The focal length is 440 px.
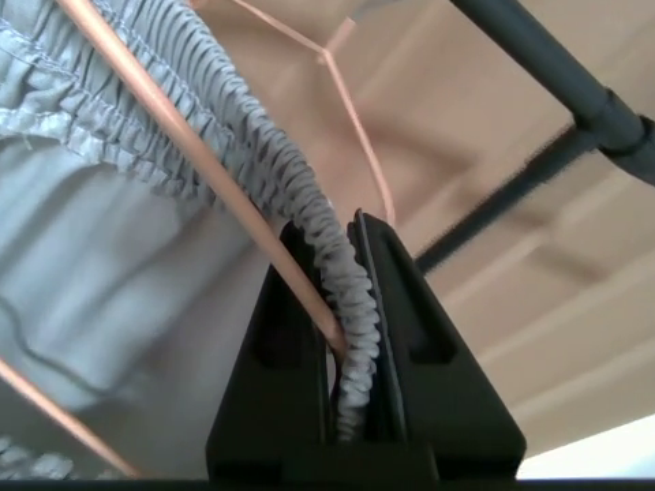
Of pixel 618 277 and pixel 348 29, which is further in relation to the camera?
pixel 618 277

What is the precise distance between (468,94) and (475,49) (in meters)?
0.05

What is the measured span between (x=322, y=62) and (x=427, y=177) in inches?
8.39

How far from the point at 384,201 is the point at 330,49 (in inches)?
8.70

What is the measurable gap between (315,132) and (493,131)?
0.21 m

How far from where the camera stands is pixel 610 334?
0.75 m

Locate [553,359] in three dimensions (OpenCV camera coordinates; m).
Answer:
(0.402, 0.203, 0.810)

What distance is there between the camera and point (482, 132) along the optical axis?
534mm

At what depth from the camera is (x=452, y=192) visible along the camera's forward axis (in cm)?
61.6

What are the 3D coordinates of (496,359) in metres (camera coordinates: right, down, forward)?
(0.308, 0.209, 0.828)

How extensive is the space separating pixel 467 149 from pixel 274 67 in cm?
25.4

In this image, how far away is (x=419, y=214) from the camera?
643 millimetres

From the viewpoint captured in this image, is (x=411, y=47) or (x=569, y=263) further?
(x=569, y=263)

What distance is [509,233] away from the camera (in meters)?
0.65

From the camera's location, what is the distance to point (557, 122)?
1.745 feet

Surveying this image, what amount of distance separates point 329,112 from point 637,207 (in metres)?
0.43

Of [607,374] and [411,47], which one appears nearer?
[411,47]

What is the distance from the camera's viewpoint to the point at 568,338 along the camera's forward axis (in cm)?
77.4

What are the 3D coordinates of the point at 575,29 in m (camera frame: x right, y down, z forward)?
(0.243, -0.213, 0.445)

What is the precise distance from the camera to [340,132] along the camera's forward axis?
529 millimetres

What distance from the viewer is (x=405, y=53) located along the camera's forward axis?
18.03 inches
